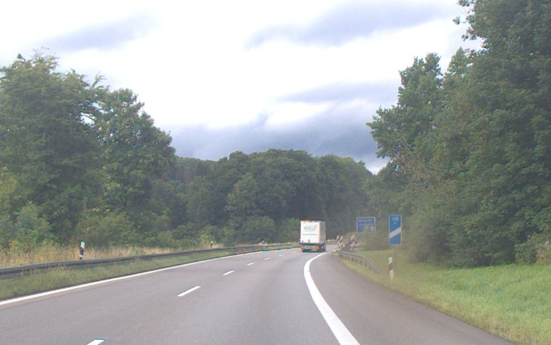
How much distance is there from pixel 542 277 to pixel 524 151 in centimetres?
1383

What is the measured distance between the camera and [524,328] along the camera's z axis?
52.8 ft

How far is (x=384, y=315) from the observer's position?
20.4 meters

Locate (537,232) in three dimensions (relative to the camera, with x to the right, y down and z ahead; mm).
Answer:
(10064, 2191, 36781)

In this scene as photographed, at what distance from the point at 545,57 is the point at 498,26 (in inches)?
85.6

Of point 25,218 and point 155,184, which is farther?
point 155,184

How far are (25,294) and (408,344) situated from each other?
14.4 metres

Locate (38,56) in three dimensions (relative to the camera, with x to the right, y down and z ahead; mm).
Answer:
(-11945, -5582, 48969)

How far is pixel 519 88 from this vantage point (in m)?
37.4

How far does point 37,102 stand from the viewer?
4648 centimetres

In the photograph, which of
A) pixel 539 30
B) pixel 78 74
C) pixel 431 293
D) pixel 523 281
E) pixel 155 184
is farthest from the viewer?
pixel 155 184

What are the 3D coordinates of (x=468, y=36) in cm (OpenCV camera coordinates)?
(918, -615, 4616)

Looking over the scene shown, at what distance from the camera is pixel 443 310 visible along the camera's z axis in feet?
72.4

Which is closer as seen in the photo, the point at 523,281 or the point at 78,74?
the point at 523,281

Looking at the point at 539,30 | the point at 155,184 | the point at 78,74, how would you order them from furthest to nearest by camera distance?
the point at 155,184 → the point at 78,74 → the point at 539,30

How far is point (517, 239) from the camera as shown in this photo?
3790 cm

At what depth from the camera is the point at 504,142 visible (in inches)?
1513

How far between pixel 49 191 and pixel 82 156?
90.9 inches

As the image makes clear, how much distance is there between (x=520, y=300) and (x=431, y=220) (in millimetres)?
28195

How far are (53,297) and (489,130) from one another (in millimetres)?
23637

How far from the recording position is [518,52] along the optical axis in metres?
38.0

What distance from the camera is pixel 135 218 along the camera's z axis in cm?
7138
